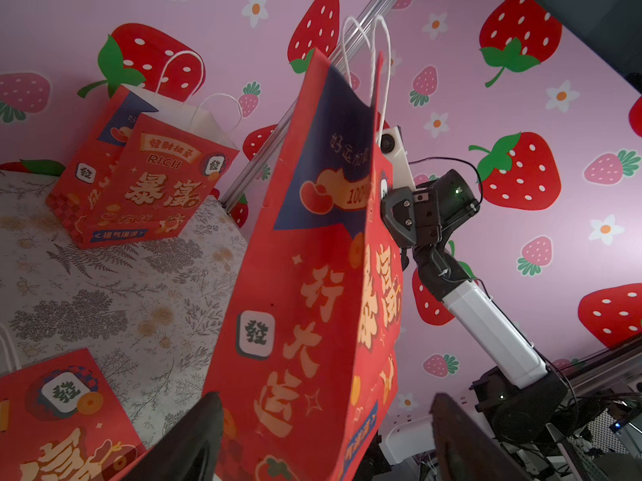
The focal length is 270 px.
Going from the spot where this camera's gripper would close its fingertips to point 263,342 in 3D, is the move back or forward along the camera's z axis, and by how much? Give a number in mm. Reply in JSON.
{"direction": "forward", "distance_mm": 65}

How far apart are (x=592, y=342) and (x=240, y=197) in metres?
1.044

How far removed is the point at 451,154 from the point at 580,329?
47.8 centimetres

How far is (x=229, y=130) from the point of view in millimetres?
749

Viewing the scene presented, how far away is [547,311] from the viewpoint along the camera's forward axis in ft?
1.951

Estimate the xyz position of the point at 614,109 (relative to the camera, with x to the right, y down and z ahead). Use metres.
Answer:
(0.593, -0.249, 0.522)

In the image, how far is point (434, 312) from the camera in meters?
0.702

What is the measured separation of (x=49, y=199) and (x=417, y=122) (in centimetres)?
78.8

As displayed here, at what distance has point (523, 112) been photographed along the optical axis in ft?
1.942

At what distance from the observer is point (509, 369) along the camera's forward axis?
36.3cm

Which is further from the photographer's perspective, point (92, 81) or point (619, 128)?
point (619, 128)

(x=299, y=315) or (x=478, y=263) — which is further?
(x=478, y=263)

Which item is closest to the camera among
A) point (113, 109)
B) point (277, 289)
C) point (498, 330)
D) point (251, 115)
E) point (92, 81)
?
point (277, 289)

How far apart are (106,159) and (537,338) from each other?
3.058 feet

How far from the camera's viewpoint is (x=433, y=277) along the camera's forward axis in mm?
363

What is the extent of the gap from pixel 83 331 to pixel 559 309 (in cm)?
91.9

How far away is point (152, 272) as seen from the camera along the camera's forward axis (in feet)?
1.849

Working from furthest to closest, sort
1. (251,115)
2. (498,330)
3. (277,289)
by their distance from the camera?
(251,115) → (498,330) → (277,289)

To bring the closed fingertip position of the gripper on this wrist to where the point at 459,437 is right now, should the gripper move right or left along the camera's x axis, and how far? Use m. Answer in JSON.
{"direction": "right", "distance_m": 0.038}

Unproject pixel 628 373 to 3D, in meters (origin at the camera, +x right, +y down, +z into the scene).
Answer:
(0.656, 0.265, 0.528)

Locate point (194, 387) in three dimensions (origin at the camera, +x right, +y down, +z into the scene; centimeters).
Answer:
(-21.7, 23.8, 47.0)

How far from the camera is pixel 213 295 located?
0.632 metres

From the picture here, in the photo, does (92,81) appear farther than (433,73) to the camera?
No

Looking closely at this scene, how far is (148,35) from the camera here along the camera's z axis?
47.6 centimetres

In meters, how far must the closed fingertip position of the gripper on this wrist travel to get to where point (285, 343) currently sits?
0.070

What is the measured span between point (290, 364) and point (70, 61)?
1.827 ft

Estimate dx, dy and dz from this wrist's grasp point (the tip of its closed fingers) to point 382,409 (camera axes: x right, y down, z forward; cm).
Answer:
(4.9, 8.6, 13.6)
